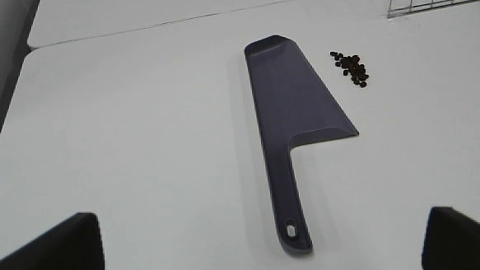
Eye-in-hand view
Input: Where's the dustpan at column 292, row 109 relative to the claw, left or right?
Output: Right
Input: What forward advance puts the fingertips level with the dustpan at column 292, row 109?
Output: 402 millimetres
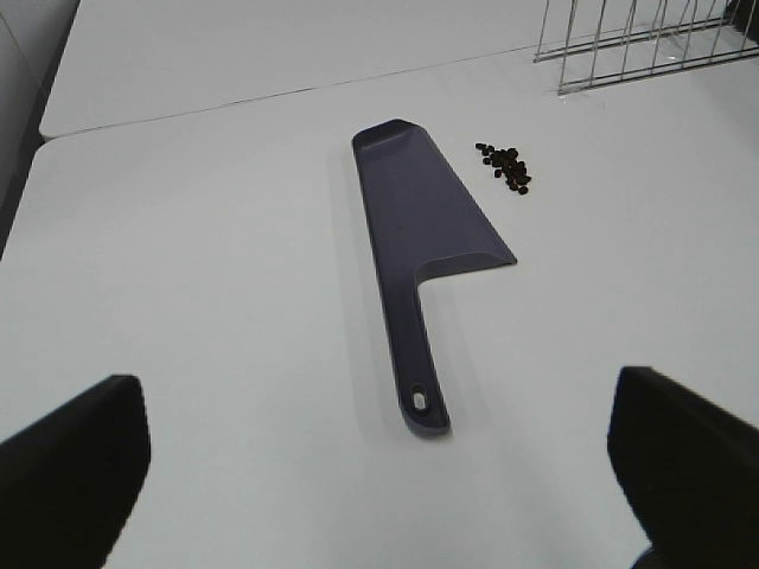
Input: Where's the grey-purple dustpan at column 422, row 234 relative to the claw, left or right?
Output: Right
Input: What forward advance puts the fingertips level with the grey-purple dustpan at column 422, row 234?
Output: 393 millimetres
